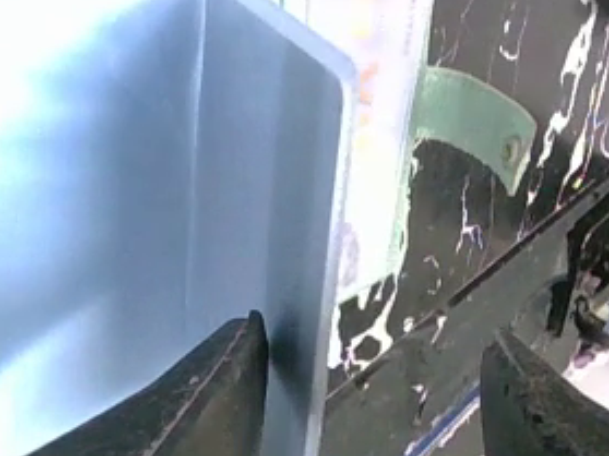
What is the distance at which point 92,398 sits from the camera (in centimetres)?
17.1

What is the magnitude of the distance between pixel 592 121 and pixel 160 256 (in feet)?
0.872

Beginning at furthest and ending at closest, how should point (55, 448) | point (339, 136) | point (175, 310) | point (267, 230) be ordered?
point (175, 310), point (267, 230), point (339, 136), point (55, 448)

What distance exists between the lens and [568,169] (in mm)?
373

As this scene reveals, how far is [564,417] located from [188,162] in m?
0.094

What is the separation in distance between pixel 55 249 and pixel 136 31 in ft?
0.129

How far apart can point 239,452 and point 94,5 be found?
7.4cm

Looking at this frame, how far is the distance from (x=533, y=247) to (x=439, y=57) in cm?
15.9

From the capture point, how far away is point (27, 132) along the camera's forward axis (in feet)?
0.448

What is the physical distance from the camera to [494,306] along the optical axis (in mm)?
368

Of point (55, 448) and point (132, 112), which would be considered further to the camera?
point (132, 112)

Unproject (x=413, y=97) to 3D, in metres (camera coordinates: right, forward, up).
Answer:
(0.029, 0.226, 0.035)

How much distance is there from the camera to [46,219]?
5.72 inches

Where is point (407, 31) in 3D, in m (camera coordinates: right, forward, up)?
(0.025, 0.208, 0.048)

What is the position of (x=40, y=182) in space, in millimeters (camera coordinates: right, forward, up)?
(-42, 142, 7)

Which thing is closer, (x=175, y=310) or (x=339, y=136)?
(x=339, y=136)

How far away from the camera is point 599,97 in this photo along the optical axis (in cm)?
37.1

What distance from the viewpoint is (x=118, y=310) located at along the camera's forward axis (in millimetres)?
167

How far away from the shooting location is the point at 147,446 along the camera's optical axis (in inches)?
3.56

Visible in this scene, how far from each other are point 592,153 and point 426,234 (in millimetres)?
153

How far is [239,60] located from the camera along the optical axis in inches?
5.76

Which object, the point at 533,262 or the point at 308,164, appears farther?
the point at 533,262

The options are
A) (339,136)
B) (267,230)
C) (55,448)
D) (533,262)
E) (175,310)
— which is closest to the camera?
(55,448)
